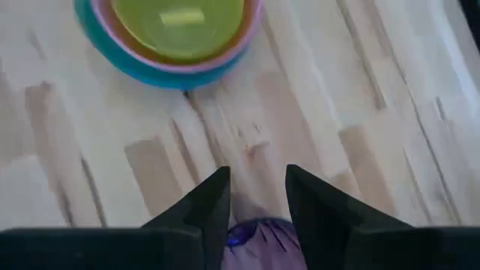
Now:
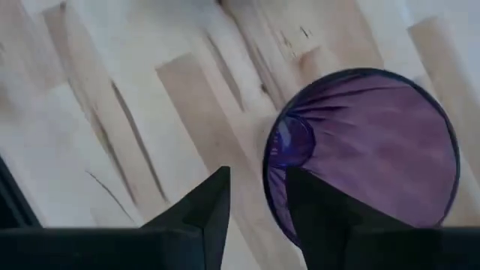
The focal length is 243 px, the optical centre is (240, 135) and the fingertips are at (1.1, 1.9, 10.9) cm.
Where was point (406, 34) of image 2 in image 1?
[337, 136]
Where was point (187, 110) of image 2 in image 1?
[148, 185]
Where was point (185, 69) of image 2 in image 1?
[151, 150]
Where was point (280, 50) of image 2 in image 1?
[234, 141]
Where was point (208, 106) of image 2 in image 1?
[167, 182]
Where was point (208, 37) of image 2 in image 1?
[173, 124]
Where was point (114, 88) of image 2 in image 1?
[83, 162]
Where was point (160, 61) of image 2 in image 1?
[129, 141]
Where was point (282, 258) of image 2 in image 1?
out of view
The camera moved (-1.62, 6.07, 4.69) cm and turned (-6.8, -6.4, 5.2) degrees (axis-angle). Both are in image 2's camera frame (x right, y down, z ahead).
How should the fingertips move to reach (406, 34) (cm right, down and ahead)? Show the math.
In image 1: (337, 136)
Lens distortion: small
Corrected for the turn = (337, 136) rotated by (6.8, 6.4, -5.2) degrees = (369, 96)
Shift in y = 96 - 34 = 62 px
Pixels from centre = 96 - 135 = -39 px
Depth = (focal length · move down - pixels from centre · move ahead) / shift = (243 · 6.07 - (-39) · 4.69) / 62 = (1475.01 - (-182.91)) / 62 = 1657.92 / 62 = 26.7 cm
Right of the camera ≈ 18.5 cm
Down from the camera ≈ -11.4 cm
Offset = (right, down, depth) - fingertips = (18.5, -11.4, 26.7) - (1.1, 1.9, 10.9) = (17.4, -13.3, 15.8) cm
Between the fingers? no
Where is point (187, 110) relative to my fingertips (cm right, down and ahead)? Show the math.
In image 1: (148, 185)
Lens distortion: small
Corrected for the turn = (148, 185) rotated by (6.8, 6.4, -5.2) degrees = (183, 161)
Shift in y = 161 - 110 = 51 px
Pixels from centre = 161 - 135 = 26 px
Depth = (focal length · move down - pixels from centre · move ahead) / shift = (243 · 6.07 - 26 · 4.69) / 51 = (1475.01 - 121.94) / 51 = 1353.07 / 51 = 26.5 cm
Right of the camera = (x - centre x) · depth / focal length = (187 - 240) · 26.5 / 243 = -5.8 cm
Down from the camera = (y - centre y) · depth / focal length = (110 - 135) · 26.5 / 243 = -2.7 cm
Offset = (right, down, depth) - fingertips = (-5.8, -2.7, 26.5) - (1.1, 1.9, 10.9) = (-6.9, -4.6, 15.6) cm
Between the fingers? no
